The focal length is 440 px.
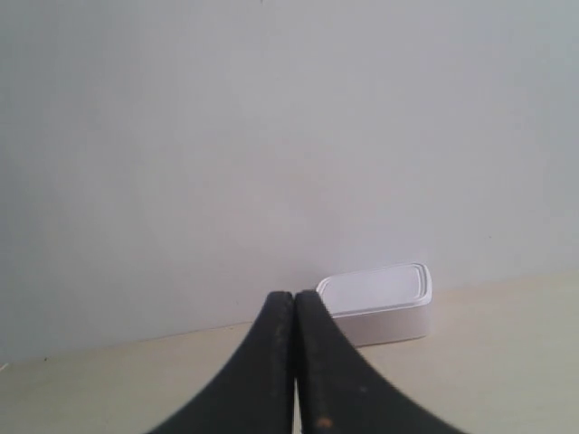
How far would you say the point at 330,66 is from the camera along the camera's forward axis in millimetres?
637

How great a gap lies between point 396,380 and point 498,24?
472 mm

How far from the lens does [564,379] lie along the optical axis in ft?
1.60

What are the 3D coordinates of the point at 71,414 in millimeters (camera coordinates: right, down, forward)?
(-341, 340, 709)

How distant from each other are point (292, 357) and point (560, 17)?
0.63 m

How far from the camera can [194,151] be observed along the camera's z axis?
723 millimetres

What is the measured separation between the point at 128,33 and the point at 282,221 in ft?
1.22

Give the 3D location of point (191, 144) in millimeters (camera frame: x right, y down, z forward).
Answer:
(-156, -89, 720)

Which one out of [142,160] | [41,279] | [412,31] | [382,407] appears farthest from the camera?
[41,279]

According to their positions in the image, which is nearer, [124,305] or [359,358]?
[359,358]

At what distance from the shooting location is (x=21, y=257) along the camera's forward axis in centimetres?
86.5

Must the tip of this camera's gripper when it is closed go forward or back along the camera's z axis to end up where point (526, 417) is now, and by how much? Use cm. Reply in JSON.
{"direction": "forward", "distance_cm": 33.6}

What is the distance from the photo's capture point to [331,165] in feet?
2.25

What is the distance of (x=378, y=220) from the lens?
0.70 metres

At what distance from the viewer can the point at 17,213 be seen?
2.730 feet

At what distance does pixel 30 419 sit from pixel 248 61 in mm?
672

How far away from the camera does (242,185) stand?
2.386 feet

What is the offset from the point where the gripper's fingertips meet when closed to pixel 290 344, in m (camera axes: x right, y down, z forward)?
(-0.001, -0.003, -0.026)

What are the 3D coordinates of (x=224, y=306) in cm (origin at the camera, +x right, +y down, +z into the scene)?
(-11.6, 19.6, 81.6)

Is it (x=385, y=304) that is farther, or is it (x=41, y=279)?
(x=41, y=279)

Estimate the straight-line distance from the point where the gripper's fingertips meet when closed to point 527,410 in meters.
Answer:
0.46

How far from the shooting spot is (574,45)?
0.57m

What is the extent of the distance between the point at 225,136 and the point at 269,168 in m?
0.09

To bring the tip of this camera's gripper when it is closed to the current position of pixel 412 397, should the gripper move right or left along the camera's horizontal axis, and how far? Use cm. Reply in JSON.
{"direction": "right", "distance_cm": 14.5}

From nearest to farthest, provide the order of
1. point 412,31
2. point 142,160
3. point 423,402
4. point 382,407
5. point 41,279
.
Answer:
point 382,407 → point 423,402 → point 412,31 → point 142,160 → point 41,279

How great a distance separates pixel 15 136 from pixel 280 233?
0.49m

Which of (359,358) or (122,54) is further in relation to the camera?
(122,54)
